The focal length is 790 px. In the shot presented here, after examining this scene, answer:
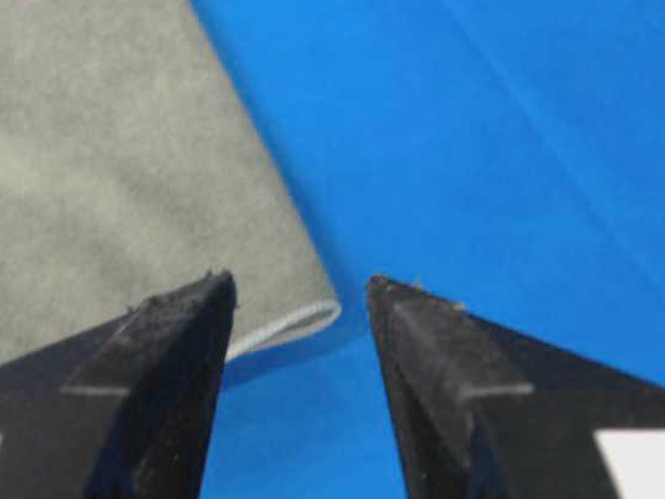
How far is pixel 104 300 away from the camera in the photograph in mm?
338

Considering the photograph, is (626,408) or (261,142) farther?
(261,142)

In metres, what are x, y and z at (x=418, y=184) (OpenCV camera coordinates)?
(0.041, -0.031, 0.374)

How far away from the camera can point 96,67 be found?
15.39 inches

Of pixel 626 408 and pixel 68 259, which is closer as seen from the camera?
pixel 626 408

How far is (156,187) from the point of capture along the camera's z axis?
0.359 metres

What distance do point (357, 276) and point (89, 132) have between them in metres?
0.146

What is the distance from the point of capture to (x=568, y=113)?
0.398m

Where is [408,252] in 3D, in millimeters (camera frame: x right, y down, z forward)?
(35, 1, 358)

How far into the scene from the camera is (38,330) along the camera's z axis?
13.04 inches

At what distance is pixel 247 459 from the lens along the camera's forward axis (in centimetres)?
31.8

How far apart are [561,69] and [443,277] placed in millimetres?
140

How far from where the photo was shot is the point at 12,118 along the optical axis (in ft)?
1.244

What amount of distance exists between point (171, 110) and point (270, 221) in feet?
0.259

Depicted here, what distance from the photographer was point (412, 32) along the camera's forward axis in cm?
42.1

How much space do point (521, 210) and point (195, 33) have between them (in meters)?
0.184

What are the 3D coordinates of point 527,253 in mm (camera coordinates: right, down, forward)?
(88, 2, 359)

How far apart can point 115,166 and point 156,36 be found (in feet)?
0.275

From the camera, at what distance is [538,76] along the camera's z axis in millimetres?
409

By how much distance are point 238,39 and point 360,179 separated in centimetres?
10.9
